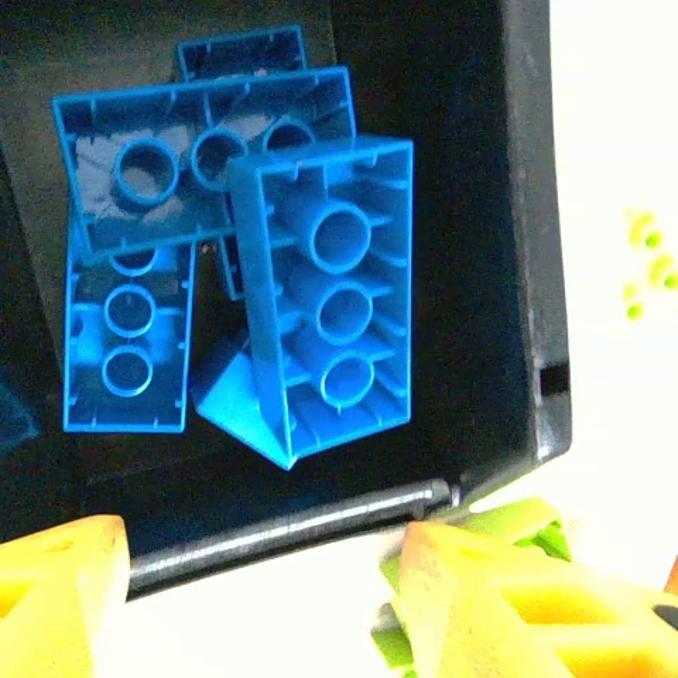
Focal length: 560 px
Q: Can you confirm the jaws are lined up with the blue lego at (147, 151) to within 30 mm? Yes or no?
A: No.
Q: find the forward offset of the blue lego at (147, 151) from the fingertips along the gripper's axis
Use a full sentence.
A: The fingertips would draw even with the blue lego at (147, 151) after a forward move of 60 mm.
